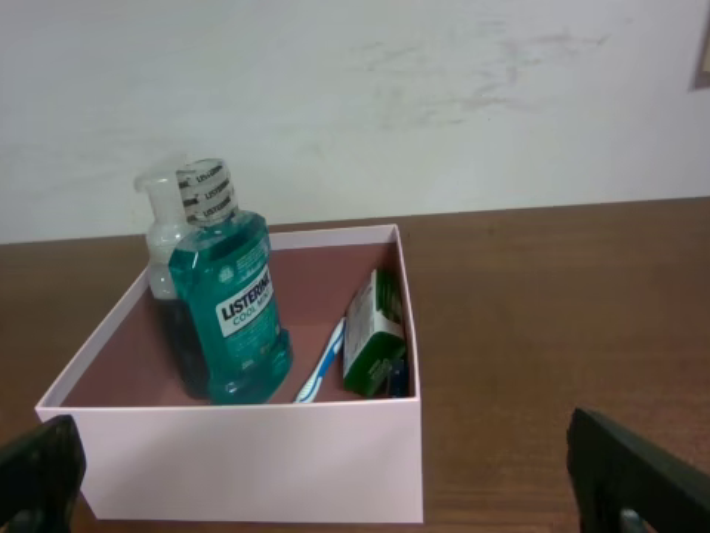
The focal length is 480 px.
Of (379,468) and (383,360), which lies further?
(383,360)

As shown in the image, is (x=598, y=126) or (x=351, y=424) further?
(x=598, y=126)

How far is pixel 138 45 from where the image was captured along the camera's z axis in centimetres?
54.1

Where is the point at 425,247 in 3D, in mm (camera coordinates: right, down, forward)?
(77, -21, 544)

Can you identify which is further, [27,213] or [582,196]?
[27,213]

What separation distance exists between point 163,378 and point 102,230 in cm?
39.4

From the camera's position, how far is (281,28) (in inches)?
20.81

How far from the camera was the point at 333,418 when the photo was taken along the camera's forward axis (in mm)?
220

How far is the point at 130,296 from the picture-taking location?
0.33 meters

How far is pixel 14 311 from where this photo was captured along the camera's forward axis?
49.3 cm

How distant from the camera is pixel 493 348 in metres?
0.39

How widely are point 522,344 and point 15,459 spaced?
36.7 cm

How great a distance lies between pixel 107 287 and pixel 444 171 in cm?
42.4

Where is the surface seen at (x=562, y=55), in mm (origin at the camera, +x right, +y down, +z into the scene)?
(221, -226, 531)

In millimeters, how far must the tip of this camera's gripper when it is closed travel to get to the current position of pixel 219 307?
213

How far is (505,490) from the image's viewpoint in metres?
0.28

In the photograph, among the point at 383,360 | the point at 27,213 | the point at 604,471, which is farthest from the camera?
the point at 27,213

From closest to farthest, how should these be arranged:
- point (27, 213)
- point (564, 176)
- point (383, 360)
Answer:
point (383, 360) < point (564, 176) < point (27, 213)

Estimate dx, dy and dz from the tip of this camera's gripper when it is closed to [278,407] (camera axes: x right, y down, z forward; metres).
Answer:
(-0.026, 0.030, 0.123)

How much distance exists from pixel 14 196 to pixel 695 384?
2.609 feet

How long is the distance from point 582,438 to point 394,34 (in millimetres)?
521

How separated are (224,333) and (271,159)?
1.151 feet

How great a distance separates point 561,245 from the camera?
1.722 feet

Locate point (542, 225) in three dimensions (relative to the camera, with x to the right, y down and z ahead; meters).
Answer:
(0.212, -0.047, 0.568)

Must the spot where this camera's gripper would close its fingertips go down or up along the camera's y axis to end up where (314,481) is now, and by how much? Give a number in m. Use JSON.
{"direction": "down", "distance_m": 0.075}

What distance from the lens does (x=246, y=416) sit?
220 mm

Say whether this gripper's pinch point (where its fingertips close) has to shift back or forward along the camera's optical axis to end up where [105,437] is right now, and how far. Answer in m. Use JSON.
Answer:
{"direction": "forward", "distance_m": 0.136}
